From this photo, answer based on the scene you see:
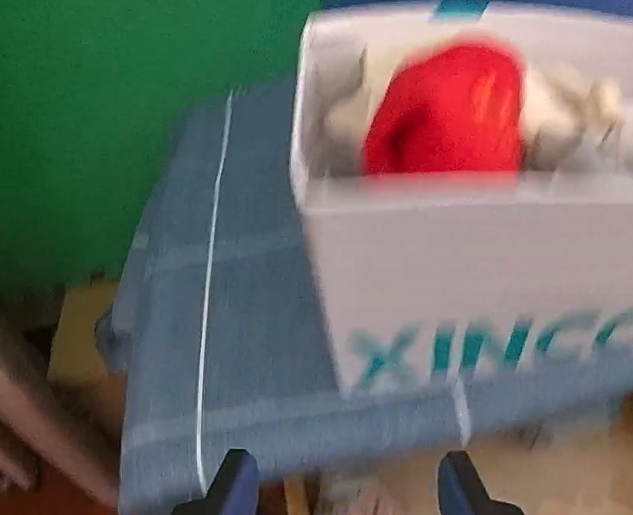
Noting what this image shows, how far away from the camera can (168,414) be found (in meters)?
0.227

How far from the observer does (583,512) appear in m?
0.328

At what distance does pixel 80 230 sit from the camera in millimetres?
641

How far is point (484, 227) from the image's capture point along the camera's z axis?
0.156 meters

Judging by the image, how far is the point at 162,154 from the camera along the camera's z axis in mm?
582

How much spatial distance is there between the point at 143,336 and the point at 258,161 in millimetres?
187

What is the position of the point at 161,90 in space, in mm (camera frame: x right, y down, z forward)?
(-184, -204, 523)

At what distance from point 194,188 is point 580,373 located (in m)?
0.313

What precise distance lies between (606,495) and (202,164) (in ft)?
1.556

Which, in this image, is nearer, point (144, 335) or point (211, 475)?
point (211, 475)

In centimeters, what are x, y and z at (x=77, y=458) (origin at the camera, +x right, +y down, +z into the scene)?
(-32.9, 25.7, 54.0)

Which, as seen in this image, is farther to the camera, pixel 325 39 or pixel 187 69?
pixel 187 69

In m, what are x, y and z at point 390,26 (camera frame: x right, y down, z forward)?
(0.046, -0.156, 0.290)

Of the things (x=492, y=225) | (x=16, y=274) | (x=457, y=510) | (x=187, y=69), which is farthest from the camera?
(x=16, y=274)

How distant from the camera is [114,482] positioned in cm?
60.7

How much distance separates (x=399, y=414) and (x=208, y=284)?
0.147 metres

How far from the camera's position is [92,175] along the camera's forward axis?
58.7cm

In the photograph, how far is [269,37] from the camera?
0.497 metres

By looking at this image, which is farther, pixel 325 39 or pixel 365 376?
pixel 325 39

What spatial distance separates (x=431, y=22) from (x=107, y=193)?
0.488 meters

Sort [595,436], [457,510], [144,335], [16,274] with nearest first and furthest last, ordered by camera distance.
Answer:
1. [457,510]
2. [144,335]
3. [595,436]
4. [16,274]

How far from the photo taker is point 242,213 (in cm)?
34.4

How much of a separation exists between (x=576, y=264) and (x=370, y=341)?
0.092 metres
